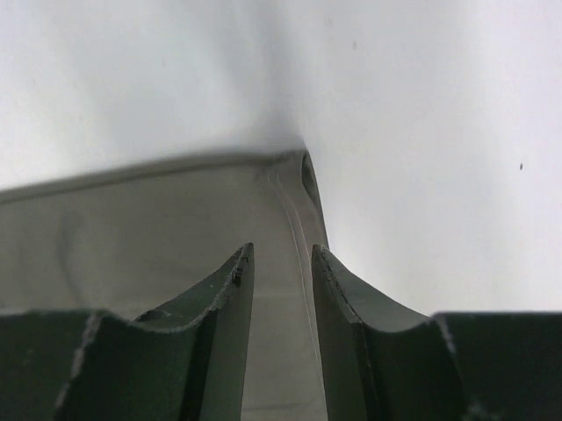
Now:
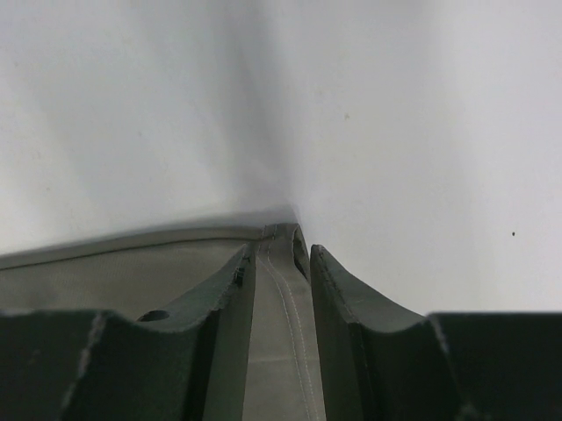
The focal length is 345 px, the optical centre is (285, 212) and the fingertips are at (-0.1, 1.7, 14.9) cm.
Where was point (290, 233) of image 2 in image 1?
[299, 159]
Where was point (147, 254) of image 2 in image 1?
[167, 182]
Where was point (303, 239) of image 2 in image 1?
[312, 167]
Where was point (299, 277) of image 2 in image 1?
[308, 204]
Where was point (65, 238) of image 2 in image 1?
[96, 166]
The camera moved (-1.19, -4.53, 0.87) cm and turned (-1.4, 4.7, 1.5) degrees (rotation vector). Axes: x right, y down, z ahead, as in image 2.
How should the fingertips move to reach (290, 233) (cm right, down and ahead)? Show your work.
Same point in image 1: (299, 159)
Lens distortion: small
Corrected for the turn = (299, 159) rotated by (1.4, -4.7, -1.5) degrees = (269, 150)
Shift in y = 150 - 233 = -83 px
Pixels from centre = 150 - 212 = -62 px
Depth = (focal length * move down - pixels from centre * move ahead) / shift = (345 * (-4.53) - (-62) * 0.87) / (-83) = (-1562.85 - (-53.94)) / (-83) = -1508.91 / (-83) = 18.2 cm
Right of the camera = (x - centre x) * depth / focal length = (290 - 285) * 18.2 / 345 = 0.3 cm
Down from the camera = (y - centre y) * depth / focal length = (233 - 212) * 18.2 / 345 = 1.1 cm
Offset = (right, down, depth) - fingertips = (0.3, 1.1, 18.2) - (-0.1, 1.7, 14.9) = (0.4, -0.6, 3.3) cm
Would the fingertips close on that exact spot? no
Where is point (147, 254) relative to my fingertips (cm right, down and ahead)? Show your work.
Same point in image 1: (167, 182)
Lens distortion: small
Corrected for the turn = (167, 182) rotated by (1.4, -4.7, -1.5) degrees = (133, 176)
Shift in y = 176 - 254 = -78 px
Pixels from centre = 176 - 212 = -36 px
Depth = (focal length * move down - pixels from centre * move ahead) / shift = (345 * (-4.53) - (-36) * 0.87) / (-78) = (-1562.85 - (-31.32)) / (-78) = -1531.53 / (-78) = 19.6 cm
Right of the camera = (x - centre x) * depth / focal length = (147 - 285) * 19.6 / 345 = -7.8 cm
Down from the camera = (y - centre y) * depth / focal length = (254 - 212) * 19.6 / 345 = 2.4 cm
Offset = (right, down, depth) - fingertips = (-7.8, 2.4, 19.6) - (-0.1, 1.7, 14.9) = (-7.7, 0.7, 4.7) cm
Would the fingertips close on that exact spot? no
